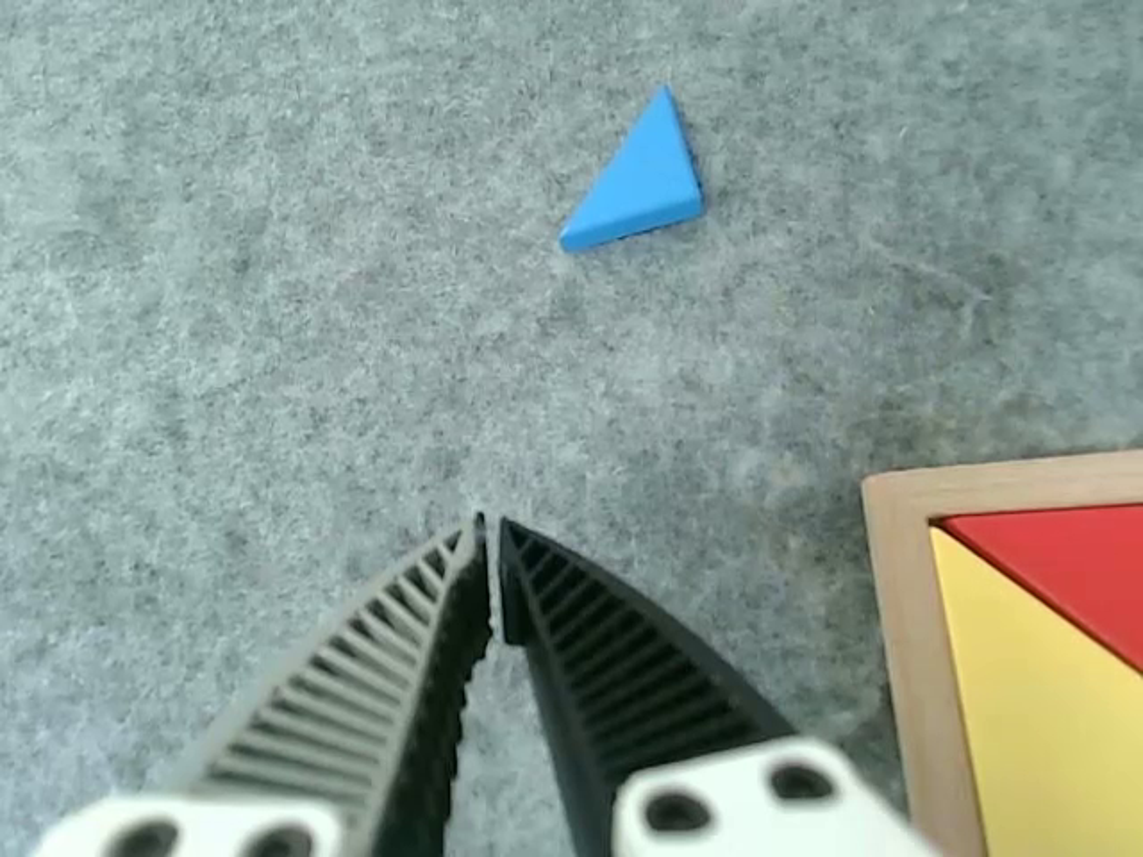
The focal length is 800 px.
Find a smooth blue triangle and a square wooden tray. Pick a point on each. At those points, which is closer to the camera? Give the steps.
Smooth blue triangle: at (634, 179), depth: about 18.5 cm
Square wooden tray: at (897, 663), depth: about 15.0 cm
Depths: 15.0 < 18.5
Answer: square wooden tray
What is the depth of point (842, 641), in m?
0.156
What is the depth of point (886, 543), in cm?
15.5
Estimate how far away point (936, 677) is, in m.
0.147
